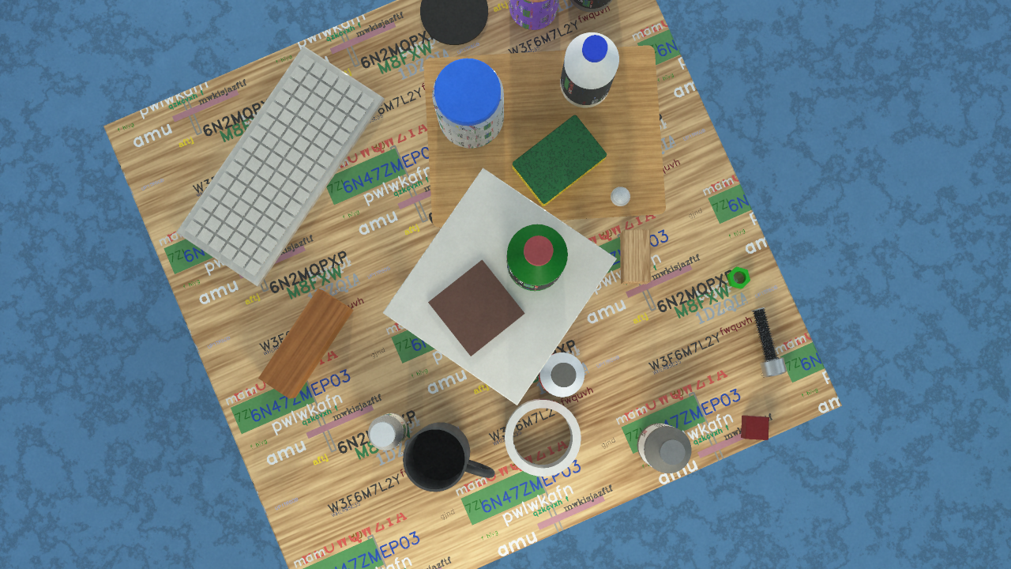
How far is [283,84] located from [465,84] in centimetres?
28.1

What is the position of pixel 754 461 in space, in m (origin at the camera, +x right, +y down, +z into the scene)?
(0.462, 0.329, 2.039)

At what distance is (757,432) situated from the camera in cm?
141.6

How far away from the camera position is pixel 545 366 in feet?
4.465

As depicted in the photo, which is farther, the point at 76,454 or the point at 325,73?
the point at 76,454

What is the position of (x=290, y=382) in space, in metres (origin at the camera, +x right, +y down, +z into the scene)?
(-0.275, 0.126, 1.407)

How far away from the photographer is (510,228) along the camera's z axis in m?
1.264

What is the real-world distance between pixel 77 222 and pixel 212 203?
2.463 feet

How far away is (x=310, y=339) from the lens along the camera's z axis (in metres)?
1.411

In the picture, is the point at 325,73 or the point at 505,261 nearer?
the point at 505,261

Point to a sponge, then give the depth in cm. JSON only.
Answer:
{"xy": [559, 160], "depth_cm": 144.1}

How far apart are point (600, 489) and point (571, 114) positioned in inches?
19.68

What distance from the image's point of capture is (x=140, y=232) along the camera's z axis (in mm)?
2071

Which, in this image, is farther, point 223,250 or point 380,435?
point 223,250

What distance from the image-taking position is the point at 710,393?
1449 millimetres

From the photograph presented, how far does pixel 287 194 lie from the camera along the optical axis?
4.774 ft

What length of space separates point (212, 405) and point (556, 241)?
1111 millimetres

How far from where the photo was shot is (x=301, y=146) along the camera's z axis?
4.779 feet

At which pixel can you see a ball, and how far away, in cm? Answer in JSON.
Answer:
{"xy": [620, 196], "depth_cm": 144.2}
